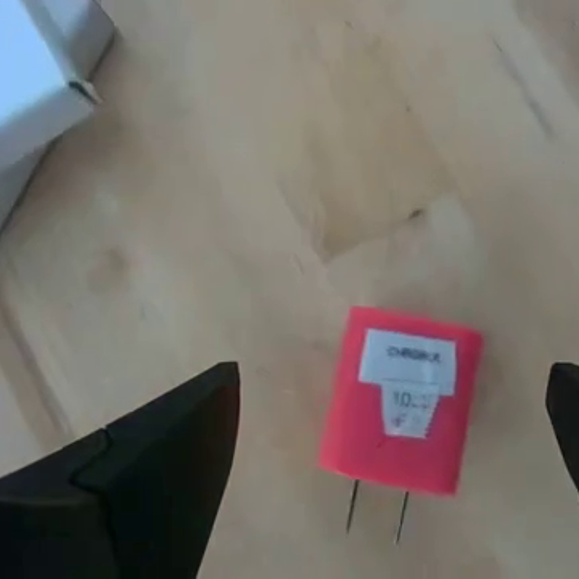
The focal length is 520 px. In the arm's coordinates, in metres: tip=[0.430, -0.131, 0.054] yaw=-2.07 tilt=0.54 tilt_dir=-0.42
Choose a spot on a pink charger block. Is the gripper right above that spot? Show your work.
Pink charger block: at (394, 439)
Where the gripper would land: (396, 386)
Error right in the image ≈ 0.000 m
Error up in the image ≈ -0.012 m
Image right, in the arm's axes = (cos(yaw), sin(yaw)) = (cos(-2.07), sin(-2.07)) = (-0.479, -0.878)
Image up, in the arm's axes = (-sin(yaw), cos(yaw)) = (0.878, -0.479)
Move = error right · image right + error up · image up = 0.000 · (-0.479, -0.878) + (-0.012) · (0.878, -0.479) = (-0.011, 0.006) m
New position = tip + move = (0.430, -0.131) + (-0.011, 0.006) = (0.419, -0.125) m
Length of the move = √((-0.011)² + 0.006²) = 0.013 m
Lined up (within 0.02 m)? 0.013 < 0.02, so yes
